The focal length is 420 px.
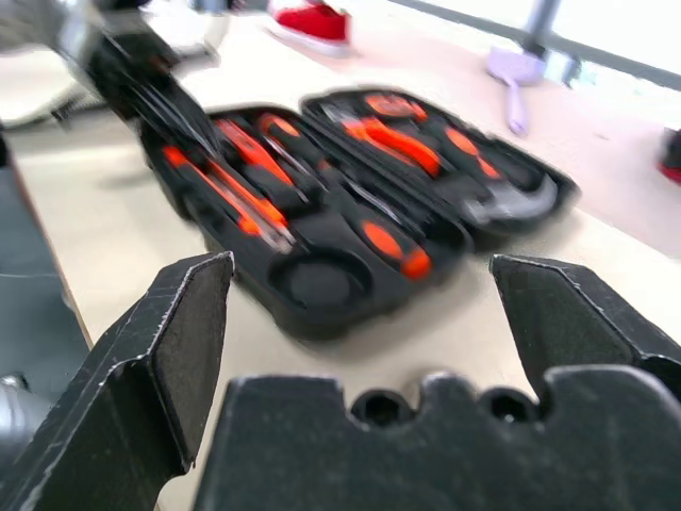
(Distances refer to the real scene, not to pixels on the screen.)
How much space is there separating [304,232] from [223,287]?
165 mm

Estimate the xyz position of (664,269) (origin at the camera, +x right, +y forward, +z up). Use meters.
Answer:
(0.239, 0.301, -0.012)

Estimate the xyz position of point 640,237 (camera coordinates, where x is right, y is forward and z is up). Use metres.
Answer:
(0.244, 0.333, 0.012)

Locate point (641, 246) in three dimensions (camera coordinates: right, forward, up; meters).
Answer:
(0.237, 0.322, 0.005)

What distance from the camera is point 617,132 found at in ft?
1.73

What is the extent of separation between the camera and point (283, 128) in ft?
1.20

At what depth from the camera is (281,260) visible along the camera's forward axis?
0.24 meters

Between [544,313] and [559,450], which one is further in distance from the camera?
[544,313]

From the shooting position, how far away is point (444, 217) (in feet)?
0.92

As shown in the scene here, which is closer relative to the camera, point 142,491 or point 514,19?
point 142,491

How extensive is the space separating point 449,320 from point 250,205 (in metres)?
0.14

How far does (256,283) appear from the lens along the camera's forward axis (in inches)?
8.64

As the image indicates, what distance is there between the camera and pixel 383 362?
212 mm

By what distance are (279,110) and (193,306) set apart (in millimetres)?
342

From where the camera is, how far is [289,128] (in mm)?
367

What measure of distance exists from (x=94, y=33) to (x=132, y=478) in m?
0.30

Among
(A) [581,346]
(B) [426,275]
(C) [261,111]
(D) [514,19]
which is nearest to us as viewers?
(A) [581,346]

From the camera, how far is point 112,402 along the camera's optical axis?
0.180 feet

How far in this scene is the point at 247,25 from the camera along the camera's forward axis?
73.4cm

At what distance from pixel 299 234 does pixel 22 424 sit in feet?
1.11

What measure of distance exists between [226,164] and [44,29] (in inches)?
6.42

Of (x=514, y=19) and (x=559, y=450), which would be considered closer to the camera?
(x=559, y=450)

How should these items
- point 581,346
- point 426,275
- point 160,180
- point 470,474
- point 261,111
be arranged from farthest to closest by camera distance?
point 261,111 > point 160,180 > point 426,275 > point 581,346 > point 470,474
